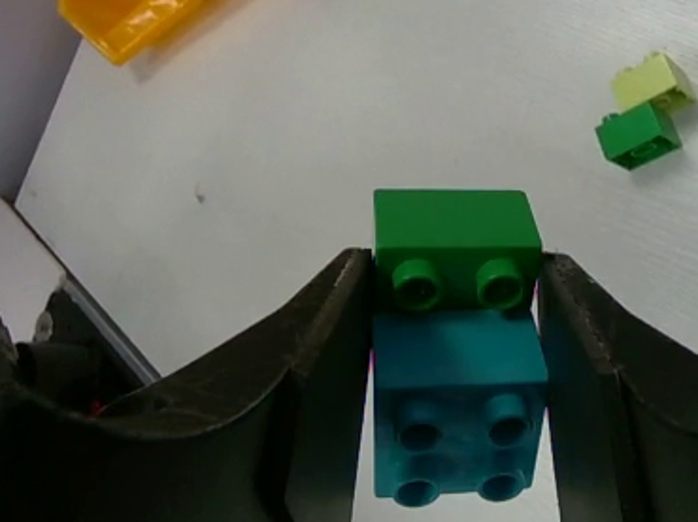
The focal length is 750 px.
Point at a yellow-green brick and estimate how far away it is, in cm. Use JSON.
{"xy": [657, 81], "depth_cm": 36.6}
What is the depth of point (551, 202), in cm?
42.1
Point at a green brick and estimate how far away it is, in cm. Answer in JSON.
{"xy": [451, 249], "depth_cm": 13.8}
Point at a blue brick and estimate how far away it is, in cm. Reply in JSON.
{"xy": [459, 374], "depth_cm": 13.1}
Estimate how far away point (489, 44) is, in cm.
46.7
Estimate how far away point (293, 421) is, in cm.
8.2
